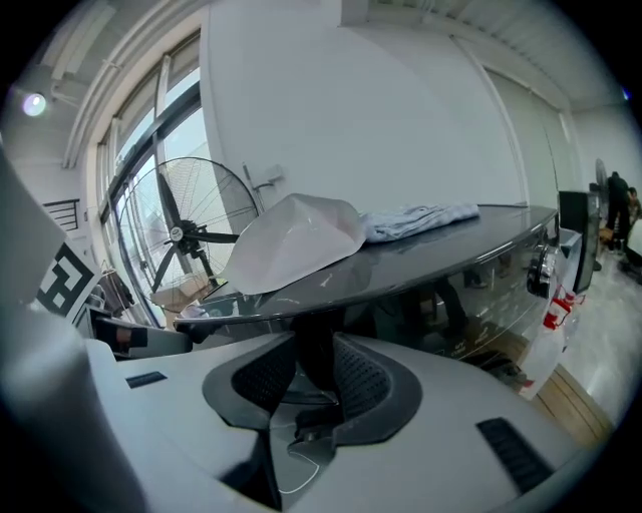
Are the camera and the spot at <330, 227> more than 9 inches apart?
[A] No
[B] Yes
A
Find the distance between the spot at <348, 190> and the camera.
[A] 16.0 inches
[B] 29.6 inches
[C] 54.8 inches
B
Does the spot at <395, 313> or the spot at <313, 168> sit farther from the camera?
[A] the spot at <313, 168>
[B] the spot at <395, 313>
A
Camera distance of the spot at <250, 174>?
[A] 29.6 inches
[B] 18.8 inches
A
distance from camera to the spot at <294, 144>?
[A] 17.2 inches
[B] 27.6 inches
B
Camera-to-spot at <232, 207> range?
[A] 17.3 inches
[B] 26.9 inches
B
Estimate the distance that separates the spot at <348, 190> and the spot at <330, 227>.
[A] 26.4 inches
[B] 47.6 inches
A
